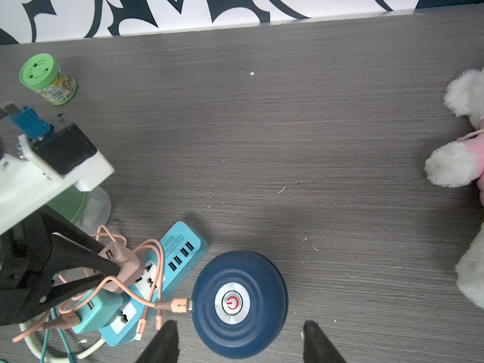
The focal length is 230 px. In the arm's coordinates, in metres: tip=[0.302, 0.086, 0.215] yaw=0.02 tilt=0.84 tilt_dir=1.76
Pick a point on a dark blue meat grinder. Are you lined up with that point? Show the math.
Dark blue meat grinder: pixel (240, 303)
Spot straight below the gripper: (271, 314)
Offset right in the picture ≈ -0.025 m
Offset up in the picture ≈ 0.007 m
Picture right, in the arm's axes = (cos(yaw), sin(yaw)) = (cos(0.02), sin(0.02)) = (1.000, 0.020)
Picture up, in the arm's axes = (-sin(yaw), cos(yaw)) = (-0.020, 1.000)
Move = offset right × picture right + offset up × picture up = -0.025 × (1.000, 0.020) + 0.007 × (-0.020, 1.000) = (-0.025, 0.007) m
Goal = tip + move = (0.302, 0.086) + (-0.025, 0.007) = (0.277, 0.093) m
Distance to move = √((-0.025)² + 0.007²) = 0.026 m
Lined up (within 0.02 m)? 0.026 ≥ 0.02, so no
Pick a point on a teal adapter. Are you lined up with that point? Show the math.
Teal adapter: pixel (96, 310)
Spot straight below the gripper: (271, 314)
Offset right in the picture ≈ -0.185 m
Offset up in the picture ≈ -0.002 m
Picture right, in the arm's axes = (cos(yaw), sin(yaw)) = (cos(0.02), sin(0.02)) = (1.000, 0.020)
Picture up, in the arm's axes = (-sin(yaw), cos(yaw)) = (-0.020, 1.000)
Move = offset right × picture right + offset up × picture up = -0.185 × (1.000, 0.020) + (-0.002) × (-0.020, 1.000) = (-0.185, -0.006) m
Goal = tip + move = (0.302, 0.086) + (-0.185, -0.006) = (0.117, 0.080) m
Distance to move = √((-0.185)² + (-0.006)²) = 0.185 m
Lined up (within 0.02 m)? 0.185 ≥ 0.02, so no
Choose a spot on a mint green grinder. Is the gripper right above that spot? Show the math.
Mint green grinder: pixel (79, 209)
Spot straight below the gripper: (271, 314)
Offset right in the picture ≈ -0.250 m
Offset up in the picture ≈ 0.107 m
Picture right, in the arm's axes = (cos(yaw), sin(yaw)) = (cos(0.02), sin(0.02)) = (1.000, 0.020)
Picture up, in the arm's axes = (-sin(yaw), cos(yaw)) = (-0.020, 1.000)
Move = offset right × picture right + offset up × picture up = -0.250 × (1.000, 0.020) + 0.107 × (-0.020, 1.000) = (-0.252, 0.102) m
Goal = tip + move = (0.302, 0.086) + (-0.252, 0.102) = (0.050, 0.188) m
Distance to move = √((-0.252)² + 0.102²) = 0.272 m
Lined up (within 0.02 m)? 0.272 ≥ 0.02, so no
